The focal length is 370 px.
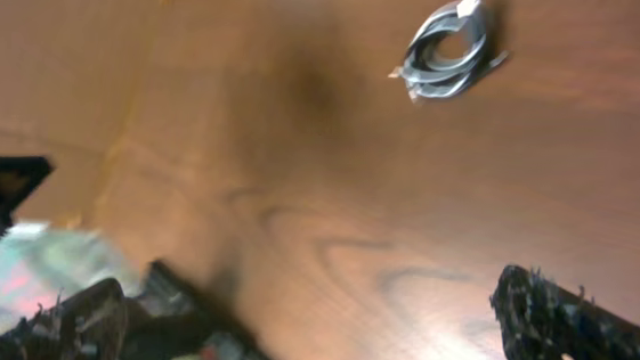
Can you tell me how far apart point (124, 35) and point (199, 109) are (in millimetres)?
372

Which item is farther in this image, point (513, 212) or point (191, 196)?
point (191, 196)

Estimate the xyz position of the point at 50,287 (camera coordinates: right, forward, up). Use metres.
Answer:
(-0.684, 0.904, -0.274)

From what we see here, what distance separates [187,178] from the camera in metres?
0.677

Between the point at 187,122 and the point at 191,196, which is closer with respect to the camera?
the point at 191,196

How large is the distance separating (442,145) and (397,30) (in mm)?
161

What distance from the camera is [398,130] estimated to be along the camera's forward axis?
43.0 centimetres

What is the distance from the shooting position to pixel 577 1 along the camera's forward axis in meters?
0.342

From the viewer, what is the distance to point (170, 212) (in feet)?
2.274

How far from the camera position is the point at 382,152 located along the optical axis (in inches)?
17.24

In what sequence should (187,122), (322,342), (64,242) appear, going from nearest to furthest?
(322,342) < (187,122) < (64,242)

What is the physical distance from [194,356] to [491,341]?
1.257 ft

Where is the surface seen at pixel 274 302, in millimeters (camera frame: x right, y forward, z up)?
(-62, 501, -165)

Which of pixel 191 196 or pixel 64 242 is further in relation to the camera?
pixel 64 242

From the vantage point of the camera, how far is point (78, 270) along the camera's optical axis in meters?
0.945

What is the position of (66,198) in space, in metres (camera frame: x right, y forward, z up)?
(-0.624, 0.875, -0.047)

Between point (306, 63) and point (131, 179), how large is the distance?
521 mm

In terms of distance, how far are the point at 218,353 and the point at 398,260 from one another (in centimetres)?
28.7

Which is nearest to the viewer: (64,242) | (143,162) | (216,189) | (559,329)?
(559,329)

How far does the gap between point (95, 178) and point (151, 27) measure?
40.7 cm

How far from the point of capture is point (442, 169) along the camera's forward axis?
0.392 meters

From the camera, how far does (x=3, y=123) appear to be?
0.744 metres

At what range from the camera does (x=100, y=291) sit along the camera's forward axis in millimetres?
87
